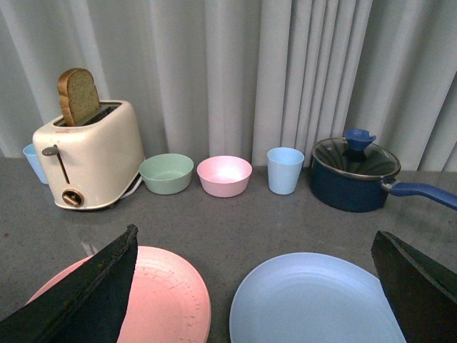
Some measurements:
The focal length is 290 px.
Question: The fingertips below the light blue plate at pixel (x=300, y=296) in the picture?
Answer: No.

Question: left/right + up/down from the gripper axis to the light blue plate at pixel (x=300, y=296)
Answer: Right 9.1 cm, then down 27.0 cm.

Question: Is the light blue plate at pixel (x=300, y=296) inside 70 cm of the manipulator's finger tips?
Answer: Yes.

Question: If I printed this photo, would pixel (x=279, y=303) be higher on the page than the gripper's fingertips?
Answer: No.

